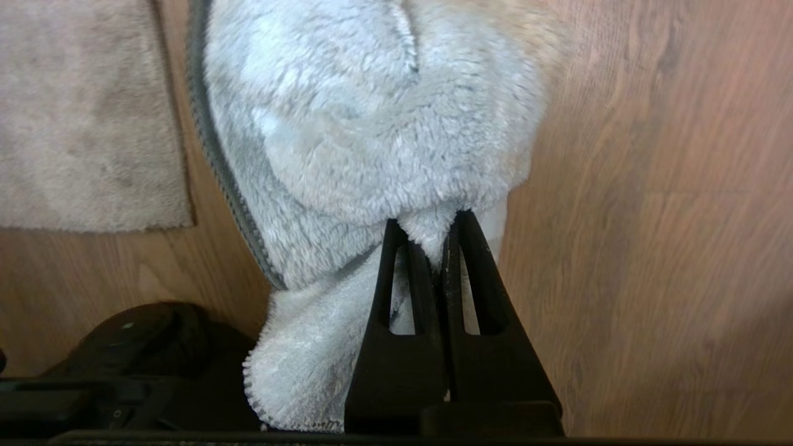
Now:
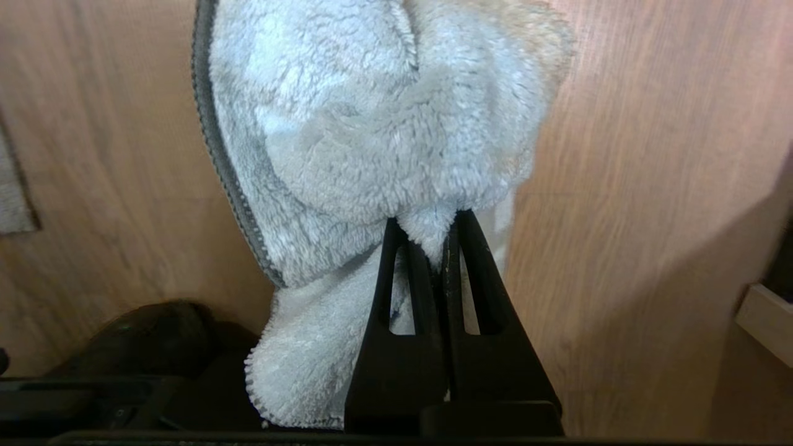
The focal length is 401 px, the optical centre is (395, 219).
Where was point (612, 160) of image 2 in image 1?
[784, 156]
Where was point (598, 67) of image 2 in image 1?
[789, 62]
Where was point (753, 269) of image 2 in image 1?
out of view
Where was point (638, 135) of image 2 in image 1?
out of view
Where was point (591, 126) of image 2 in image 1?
[770, 121]
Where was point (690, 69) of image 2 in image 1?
out of view
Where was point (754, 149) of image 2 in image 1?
out of view
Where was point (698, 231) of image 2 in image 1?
out of view
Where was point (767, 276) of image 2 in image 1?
out of view
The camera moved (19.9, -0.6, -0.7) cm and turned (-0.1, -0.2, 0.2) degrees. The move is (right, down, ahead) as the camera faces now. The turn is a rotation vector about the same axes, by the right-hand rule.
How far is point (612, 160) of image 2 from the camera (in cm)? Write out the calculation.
Same point in image 1: (784, 156)
Lens distortion: too large to triangulate
Depth ~ 45.3 cm
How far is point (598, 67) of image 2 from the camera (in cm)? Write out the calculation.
Same point in image 1: (789, 62)
Lens distortion: too large to triangulate
Depth ~ 41.3 cm
